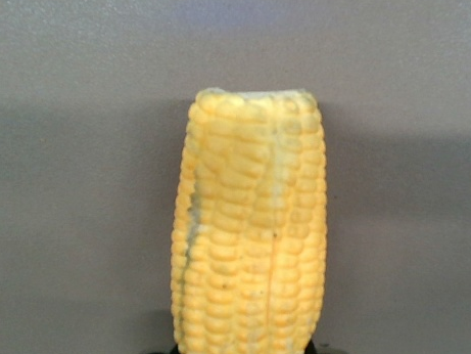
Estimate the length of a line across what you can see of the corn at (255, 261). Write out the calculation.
True span ~ 4.3 cm
Opposite edges: (172, 260), (324, 263)
Span in the image = sqrt((324 - 172)**2 + (263 - 260)**2) = 152 px
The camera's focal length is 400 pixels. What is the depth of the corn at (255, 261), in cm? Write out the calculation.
Distance = focal length * true span / span in the image = 400 * 4.3 / 152 = 11.3 cm
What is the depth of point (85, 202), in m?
0.143
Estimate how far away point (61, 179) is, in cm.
14.1
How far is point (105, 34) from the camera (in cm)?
12.9
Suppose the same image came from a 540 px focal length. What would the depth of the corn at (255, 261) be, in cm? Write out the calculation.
Distance = focal length * true span / span in the image = 540 * 4.3 / 152 = 15.3 cm
